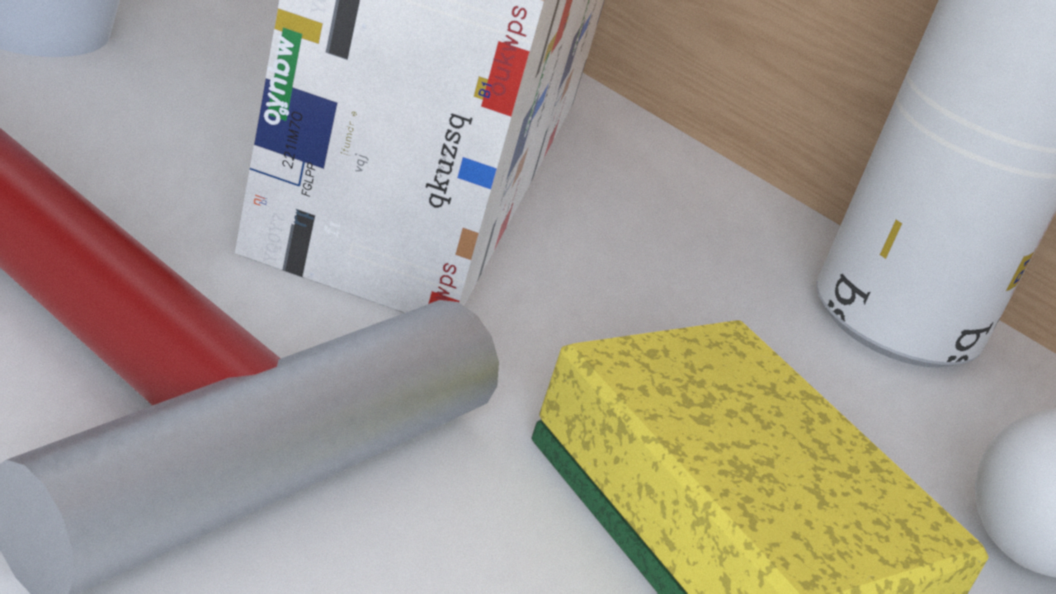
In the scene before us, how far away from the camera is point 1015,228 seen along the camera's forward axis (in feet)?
1.23

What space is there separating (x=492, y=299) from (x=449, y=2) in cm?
9.0

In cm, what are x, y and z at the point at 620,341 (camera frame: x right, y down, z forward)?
(2.1, 1.0, 31.6)

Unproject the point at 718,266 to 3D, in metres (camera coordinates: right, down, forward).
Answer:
(0.058, -0.009, 0.423)

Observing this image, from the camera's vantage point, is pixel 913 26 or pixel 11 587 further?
pixel 913 26

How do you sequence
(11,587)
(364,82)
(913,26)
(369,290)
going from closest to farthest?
(11,587)
(364,82)
(369,290)
(913,26)

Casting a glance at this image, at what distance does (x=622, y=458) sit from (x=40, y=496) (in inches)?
4.68

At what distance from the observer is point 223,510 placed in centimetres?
25.8

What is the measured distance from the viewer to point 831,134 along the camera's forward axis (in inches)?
18.32

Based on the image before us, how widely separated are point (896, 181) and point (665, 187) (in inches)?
3.79

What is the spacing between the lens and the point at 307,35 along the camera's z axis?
32.4 cm

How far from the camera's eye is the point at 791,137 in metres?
0.48

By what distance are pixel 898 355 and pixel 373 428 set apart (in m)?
0.18

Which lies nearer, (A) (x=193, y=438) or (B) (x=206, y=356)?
(A) (x=193, y=438)

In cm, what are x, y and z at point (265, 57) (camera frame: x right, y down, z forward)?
(-8.8, -8.1, 46.5)

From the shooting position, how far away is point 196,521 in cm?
25.3

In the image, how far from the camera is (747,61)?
0.48 metres

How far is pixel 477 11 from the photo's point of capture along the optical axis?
312mm

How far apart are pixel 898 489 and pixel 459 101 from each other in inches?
5.20

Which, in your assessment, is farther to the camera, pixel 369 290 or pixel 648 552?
pixel 369 290

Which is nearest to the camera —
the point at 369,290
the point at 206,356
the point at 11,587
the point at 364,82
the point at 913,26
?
the point at 11,587

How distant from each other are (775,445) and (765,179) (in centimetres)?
20.6

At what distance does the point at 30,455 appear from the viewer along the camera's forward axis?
0.24m
